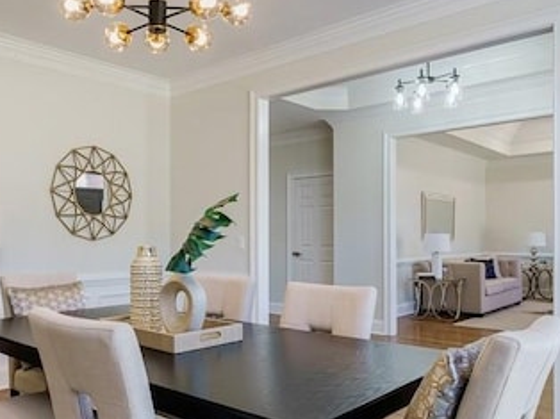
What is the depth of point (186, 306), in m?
2.09
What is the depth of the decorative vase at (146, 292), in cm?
226.2
